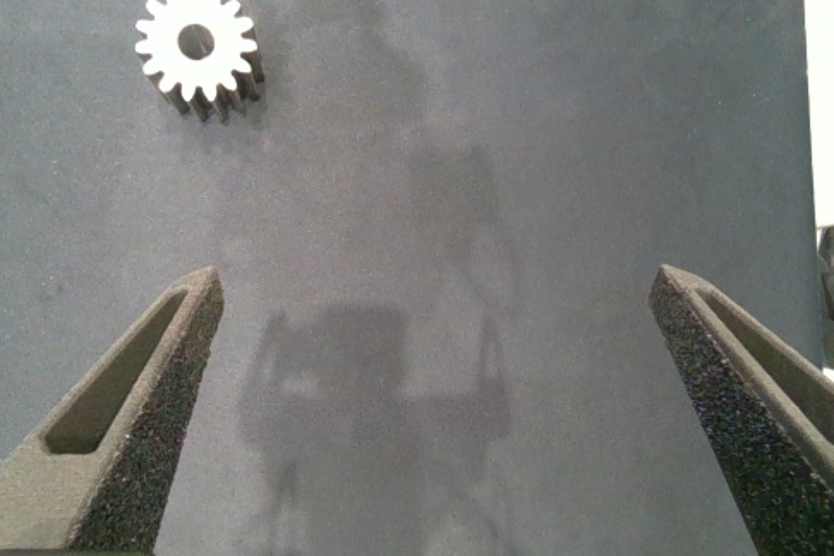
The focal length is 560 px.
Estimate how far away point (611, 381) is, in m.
0.286
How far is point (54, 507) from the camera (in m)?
0.070
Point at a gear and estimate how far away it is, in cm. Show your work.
Pixel: (196, 48)
Opposite edges: (145, 60), (259, 60)
Size in pixels = 259 - 145 = 114 px
Actual size ~ 4.8 cm
Distance from the camera = focal length * actual size / size in pixels = 560 * 4.8 / 114 = 23.6 cm
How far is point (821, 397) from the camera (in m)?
0.087
